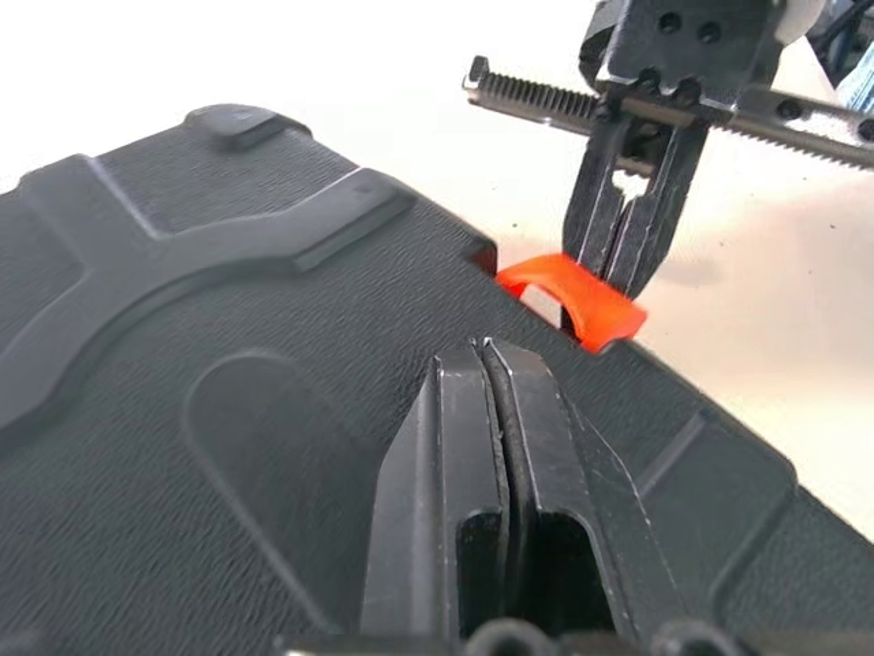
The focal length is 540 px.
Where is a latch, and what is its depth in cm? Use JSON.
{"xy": [563, 290], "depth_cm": 12.7}
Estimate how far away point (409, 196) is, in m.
0.148
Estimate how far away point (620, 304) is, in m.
0.129
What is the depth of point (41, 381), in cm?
10.4
